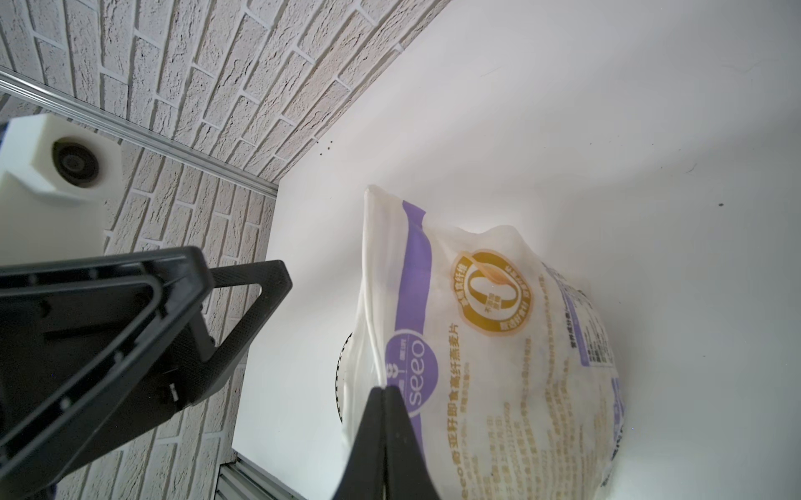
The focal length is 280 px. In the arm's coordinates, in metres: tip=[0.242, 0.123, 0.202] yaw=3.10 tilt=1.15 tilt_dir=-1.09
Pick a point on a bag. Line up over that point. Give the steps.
Bag: pixel (477, 330)
Where the gripper would land: (445, 404)
Offset right in the picture ~ 0.006 m
Offset up in the picture ~ 0.029 m
Picture right, in the arm's axes = (cos(yaw), sin(yaw)) = (cos(3.10), sin(3.10)) = (-0.999, 0.042)
Picture up, in the arm's axes = (-sin(yaw), cos(yaw)) = (-0.042, -0.999)
Move = offset right * picture right + offset up * picture up = 0.006 * (-0.999, 0.042) + 0.029 * (-0.042, -0.999) = (-0.007, -0.029) m
Target = tip + move = (0.242, 0.123) + (-0.007, -0.029) = (0.235, 0.094) m
Distance to move = sqrt((-0.007)**2 + (-0.029)**2) = 0.030 m
Lined up before the move (within 0.02 m)? 0.030 >= 0.02, so no
